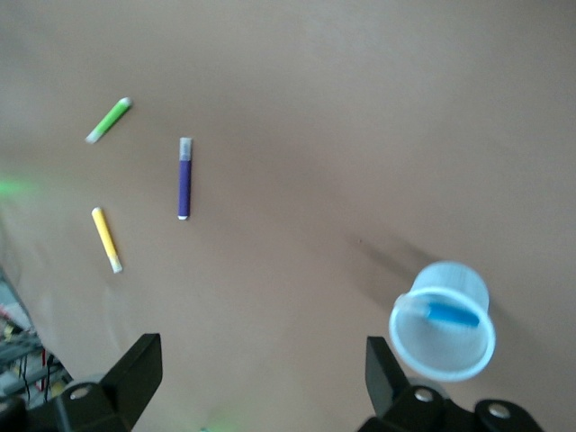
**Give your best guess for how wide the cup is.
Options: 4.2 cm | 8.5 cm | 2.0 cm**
8.5 cm

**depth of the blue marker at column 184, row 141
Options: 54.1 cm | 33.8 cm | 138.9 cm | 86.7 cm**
54.1 cm

